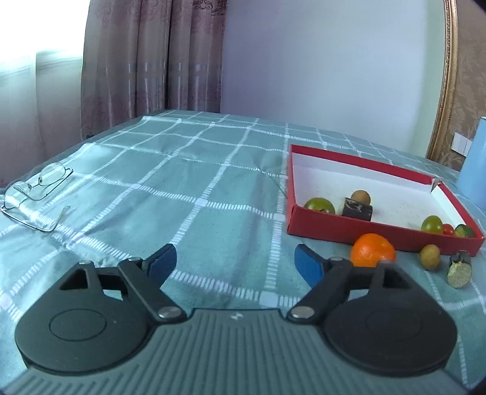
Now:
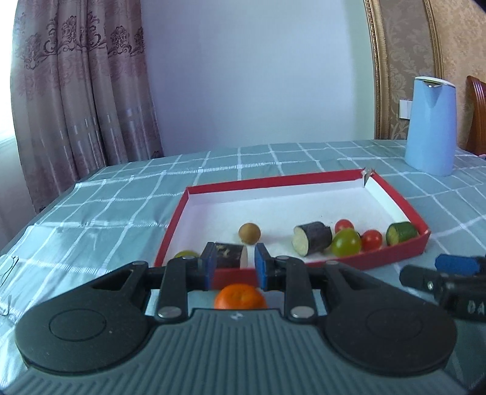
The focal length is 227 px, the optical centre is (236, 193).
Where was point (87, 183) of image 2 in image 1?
[158, 118]
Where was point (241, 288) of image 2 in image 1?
[378, 237]
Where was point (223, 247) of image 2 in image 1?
[355, 202]
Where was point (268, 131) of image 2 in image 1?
[329, 123]
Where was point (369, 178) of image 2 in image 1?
[436, 186]
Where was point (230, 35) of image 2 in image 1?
[315, 22]
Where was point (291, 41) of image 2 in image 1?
[372, 46]
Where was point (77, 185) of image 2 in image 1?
[144, 118]
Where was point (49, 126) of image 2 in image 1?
[118, 57]
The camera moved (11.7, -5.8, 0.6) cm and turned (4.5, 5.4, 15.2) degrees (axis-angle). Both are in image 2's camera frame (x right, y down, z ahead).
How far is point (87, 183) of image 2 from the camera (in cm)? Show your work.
In image 1: (158, 118)
Lens distortion: too large to triangulate
Estimated depth: about 54.8 cm
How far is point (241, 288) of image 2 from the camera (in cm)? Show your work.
In image 1: (378, 237)
Lens distortion: too large to triangulate
Estimated depth: about 17.5 cm
